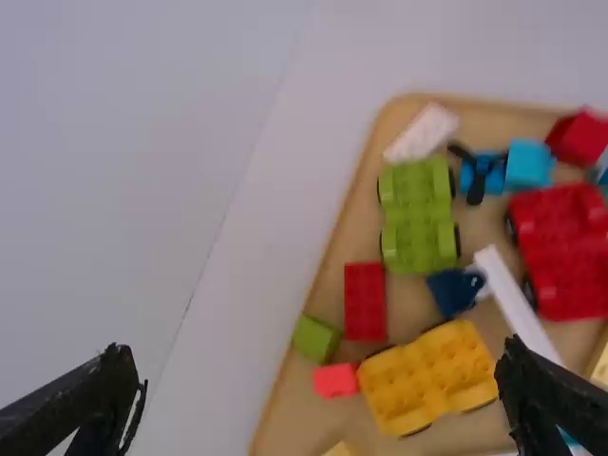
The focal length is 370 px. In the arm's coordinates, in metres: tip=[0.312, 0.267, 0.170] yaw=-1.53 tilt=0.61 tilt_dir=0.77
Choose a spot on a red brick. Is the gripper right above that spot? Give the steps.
Red brick: at (365, 301)
Spot straight below the gripper: (424, 276)
Error right in the image ~ -0.038 m
Error up in the image ~ -0.017 m
Image right, in the arm's axes = (cos(yaw), sin(yaw)) = (cos(-1.53), sin(-1.53)) = (0.041, -0.999)
Image up, in the arm's axes = (-sin(yaw), cos(yaw)) = (0.999, 0.041)
Move = error right * image right + error up * image up = -0.038 * (0.041, -0.999) + (-0.017) * (0.999, 0.041) = (-0.019, 0.037) m
Target = tip + move = (0.312, 0.267) + (-0.019, 0.037) = (0.293, 0.304) m
Distance to move = sqrt((-0.019)**2 + 0.037**2) = 0.042 m
Lined up (within 0.02 m)? 0.042 >= 0.02, so no
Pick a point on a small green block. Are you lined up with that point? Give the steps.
Small green block: at (315, 338)
Spot straight below the gripper: (424, 276)
Error right in the image ~ -0.070 m
Error up in the image ~ -0.044 m
Image right, in the arm's axes = (cos(yaw), sin(yaw)) = (cos(-1.53), sin(-1.53)) = (0.041, -0.999)
Image up, in the arm's axes = (-sin(yaw), cos(yaw)) = (0.999, 0.041)
Move = error right * image right + error up * image up = -0.070 * (0.041, -0.999) + (-0.044) * (0.999, 0.041) = (-0.047, 0.068) m
Target = tip + move = (0.312, 0.267) + (-0.047, 0.068) = (0.265, 0.335) m
Distance to move = sqrt((-0.047)**2 + 0.068**2) = 0.083 m
Lined up (within 0.02 m)? 0.083 >= 0.02, so no
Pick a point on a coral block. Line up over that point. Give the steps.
Coral block: at (336, 380)
Spot straight below the gripper: (424, 276)
Error right in the image ~ -0.048 m
Error up in the image ~ -0.064 m
Image right, in the arm's axes = (cos(yaw), sin(yaw)) = (cos(-1.53), sin(-1.53)) = (0.041, -0.999)
Image up, in the arm's axes = (-sin(yaw), cos(yaw)) = (0.999, 0.041)
Move = error right * image right + error up * image up = -0.048 * (0.041, -0.999) + (-0.064) * (0.999, 0.041) = (-0.066, 0.045) m
Target = tip + move = (0.312, 0.267) + (-0.066, 0.045) = (0.246, 0.312) m
Distance to move = sqrt((-0.066)**2 + 0.045**2) = 0.080 m
Lined up already (within 0.02 m)? 0.080 >= 0.02, so no
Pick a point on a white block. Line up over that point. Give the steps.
White block: at (423, 133)
Spot straight below the gripper: (424, 276)
Error right in the image ~ -0.002 m
Error up in the image ~ 0.101 m
Image right, in the arm's axes = (cos(yaw), sin(yaw)) = (cos(-1.53), sin(-1.53)) = (0.041, -0.999)
Image up, in the arm's axes = (-sin(yaw), cos(yaw)) = (0.999, 0.041)
Move = error right * image right + error up * image up = -0.002 * (0.041, -0.999) + 0.101 * (0.999, 0.041) = (0.101, 0.006) m
Target = tip + move = (0.312, 0.267) + (0.101, 0.006) = (0.413, 0.273) m
Distance to move = sqrt(0.101**2 + 0.006**2) = 0.101 m
Lined up already (within 0.02 m)? 0.101 >= 0.02, so no
